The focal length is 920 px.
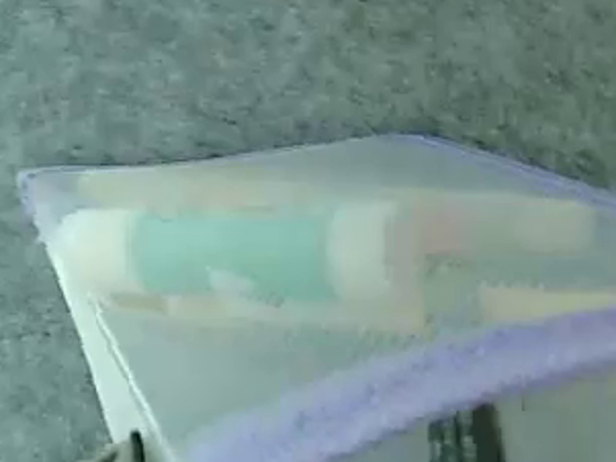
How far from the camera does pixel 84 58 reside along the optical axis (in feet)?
0.980

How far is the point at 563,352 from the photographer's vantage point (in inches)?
4.44

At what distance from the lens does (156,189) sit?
0.281 meters

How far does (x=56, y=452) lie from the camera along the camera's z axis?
0.901 ft

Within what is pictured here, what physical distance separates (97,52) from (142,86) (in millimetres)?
18

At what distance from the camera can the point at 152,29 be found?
1.005ft

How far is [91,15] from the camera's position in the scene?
0.990ft

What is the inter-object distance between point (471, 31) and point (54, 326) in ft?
0.578

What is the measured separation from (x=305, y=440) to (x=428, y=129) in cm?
23.4

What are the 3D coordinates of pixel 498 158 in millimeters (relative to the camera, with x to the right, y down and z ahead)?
(65, -25, 330)

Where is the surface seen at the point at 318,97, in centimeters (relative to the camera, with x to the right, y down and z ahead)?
(0.3, -4.5, 31.8)

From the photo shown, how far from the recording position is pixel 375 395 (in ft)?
0.343

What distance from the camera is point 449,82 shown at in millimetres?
331

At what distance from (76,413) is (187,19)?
13.4cm

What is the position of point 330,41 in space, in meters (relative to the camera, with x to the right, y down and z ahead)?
(0.007, -0.064, 0.322)

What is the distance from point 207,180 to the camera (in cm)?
28.8

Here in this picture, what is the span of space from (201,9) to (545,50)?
0.123 meters
